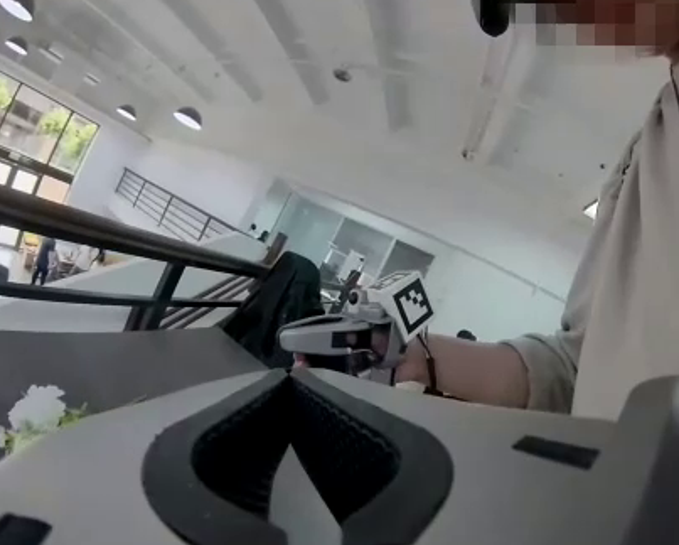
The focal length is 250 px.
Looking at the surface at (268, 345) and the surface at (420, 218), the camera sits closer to the surface at (268, 345).
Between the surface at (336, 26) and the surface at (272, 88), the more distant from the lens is the surface at (272, 88).
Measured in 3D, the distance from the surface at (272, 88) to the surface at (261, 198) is 6.5 feet.
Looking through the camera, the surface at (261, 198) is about 14.1 feet away.
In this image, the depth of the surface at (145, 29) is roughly 7.4 feet.
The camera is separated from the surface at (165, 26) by 7.3 feet.
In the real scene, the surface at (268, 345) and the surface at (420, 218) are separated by 9.8 feet, point to point.
